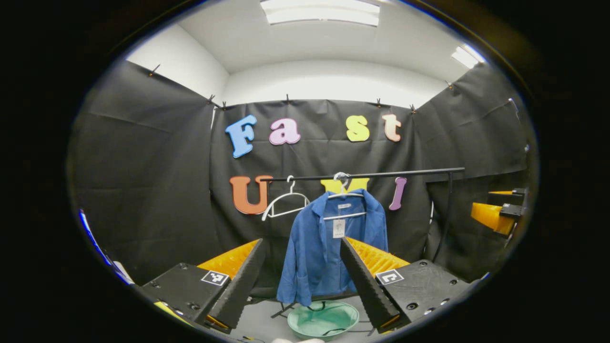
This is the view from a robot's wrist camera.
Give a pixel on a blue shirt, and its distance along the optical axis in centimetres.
(314, 252), 49 cm

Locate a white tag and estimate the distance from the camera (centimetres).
(339, 228), 53 cm

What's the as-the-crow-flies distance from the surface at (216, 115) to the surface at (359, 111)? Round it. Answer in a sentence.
A string stretched from the surface at (216, 115) to the surface at (359, 111) would measure 110 cm.

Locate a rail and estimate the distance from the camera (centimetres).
(381, 174), 46 cm

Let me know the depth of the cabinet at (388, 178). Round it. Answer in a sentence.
I can't answer that: there isn't a cabinet in the photo.

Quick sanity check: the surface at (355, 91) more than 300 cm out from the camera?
No

